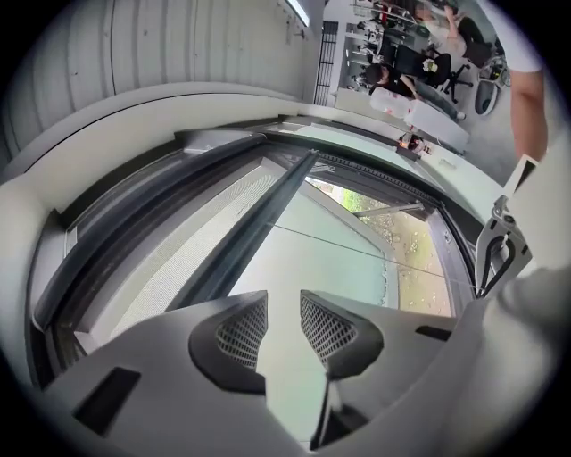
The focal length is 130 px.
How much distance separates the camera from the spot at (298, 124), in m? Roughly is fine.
1.82
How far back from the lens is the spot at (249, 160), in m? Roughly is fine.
0.47
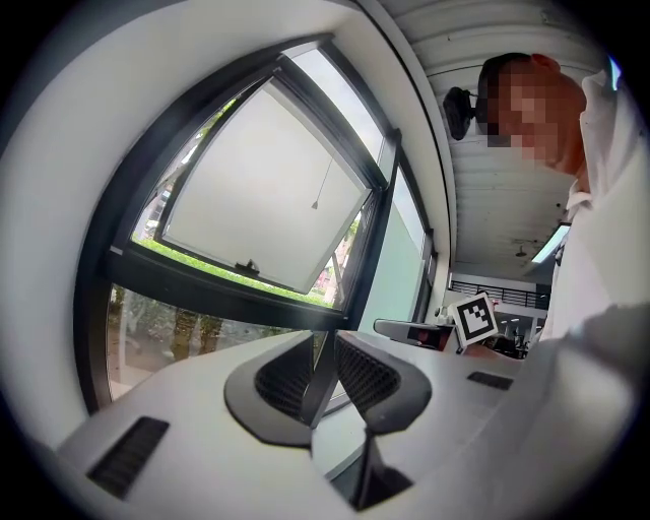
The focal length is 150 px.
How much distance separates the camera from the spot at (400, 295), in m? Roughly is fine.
1.55
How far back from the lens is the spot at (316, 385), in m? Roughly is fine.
0.68
